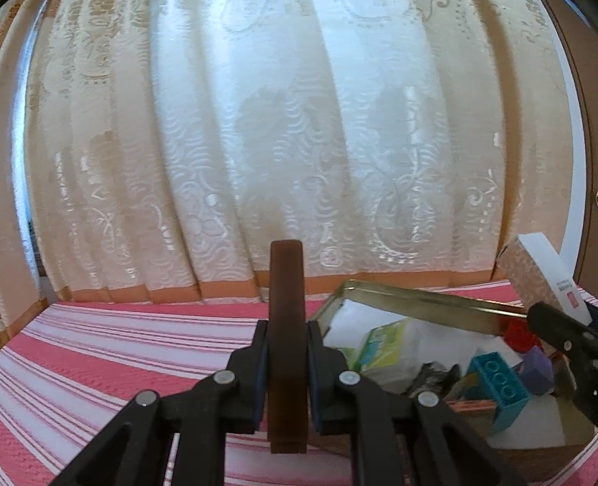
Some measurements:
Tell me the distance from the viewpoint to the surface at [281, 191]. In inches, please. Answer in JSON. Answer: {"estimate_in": 13}
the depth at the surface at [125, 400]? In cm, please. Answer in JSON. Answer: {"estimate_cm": 18}
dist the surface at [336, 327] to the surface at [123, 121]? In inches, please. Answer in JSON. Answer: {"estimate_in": 15}
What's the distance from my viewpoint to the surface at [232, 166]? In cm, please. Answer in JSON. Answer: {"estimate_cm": 35}
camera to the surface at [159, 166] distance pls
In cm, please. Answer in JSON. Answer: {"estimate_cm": 29}
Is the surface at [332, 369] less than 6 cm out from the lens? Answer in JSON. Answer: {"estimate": false}
